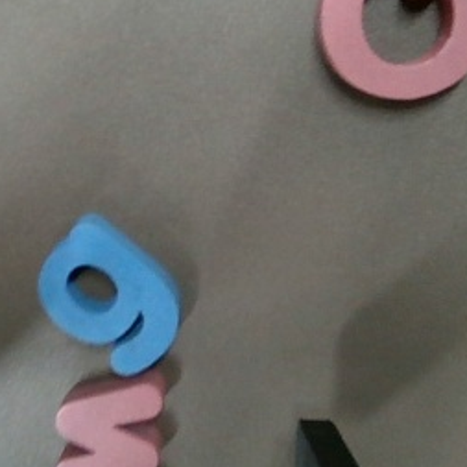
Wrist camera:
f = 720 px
A grasp on the blue foam g-like letter at (135, 322) requires a jaw opening of about 0.033 metres.
The blue foam g-like letter at (135, 322) sits 0.159 metres from the camera.
